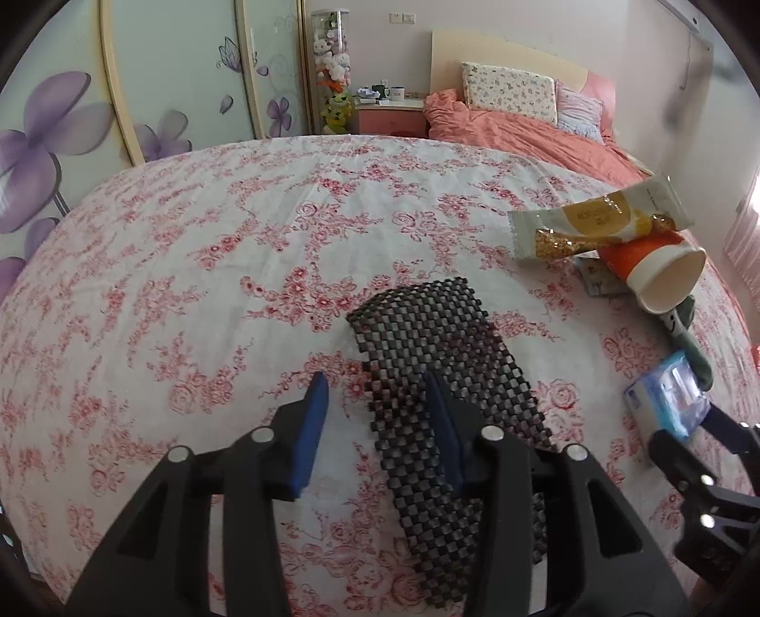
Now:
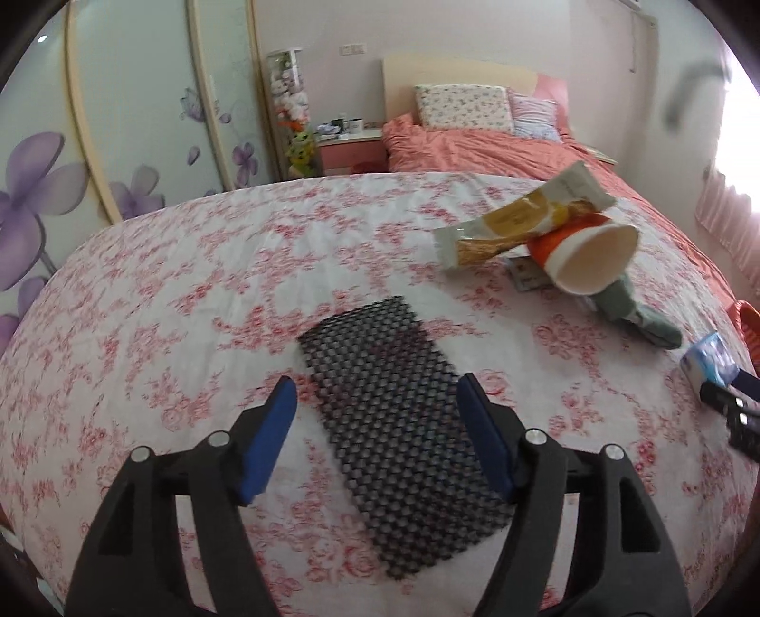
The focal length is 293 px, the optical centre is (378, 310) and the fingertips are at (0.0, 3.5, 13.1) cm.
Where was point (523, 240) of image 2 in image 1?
[604, 244]
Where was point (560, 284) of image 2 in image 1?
[641, 298]
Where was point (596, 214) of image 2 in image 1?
[673, 232]
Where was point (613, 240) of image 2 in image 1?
[690, 263]
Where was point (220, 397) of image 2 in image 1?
[246, 378]
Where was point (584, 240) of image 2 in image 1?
[671, 259]
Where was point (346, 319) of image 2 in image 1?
[406, 295]
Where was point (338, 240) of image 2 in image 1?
[396, 204]
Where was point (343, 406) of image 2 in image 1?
[397, 406]
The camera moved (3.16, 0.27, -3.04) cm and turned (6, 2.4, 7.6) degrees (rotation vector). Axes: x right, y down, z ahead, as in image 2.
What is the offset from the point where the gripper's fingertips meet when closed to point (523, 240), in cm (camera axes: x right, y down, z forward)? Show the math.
Match in image 1: (604, 244)
Lens distortion: too large to triangulate
Estimated depth ≈ 18.2 cm
Right of the camera ≈ 10.1 cm
Down from the camera ≈ -4.9 cm
Offset = (right, down, depth) - fingertips = (10.1, -4.9, 18.2) - (0.0, 3.5, 13.1) = (10.1, -8.4, 5.1) cm
If I closed now, would that point be between the fingertips? no
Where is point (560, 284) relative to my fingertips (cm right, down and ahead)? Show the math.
Match in image 1: (641, 298)
Lens distortion: too large to triangulate
Estimated depth ≈ 15.9 cm
Right of the camera ≈ 11.5 cm
Down from the camera ≈ -1.7 cm
Offset = (right, down, depth) - fingertips = (11.5, -1.7, 15.9) - (0.0, 3.5, 13.1) = (11.5, -5.2, 2.8) cm
If I closed now, would that point be between the fingertips? no
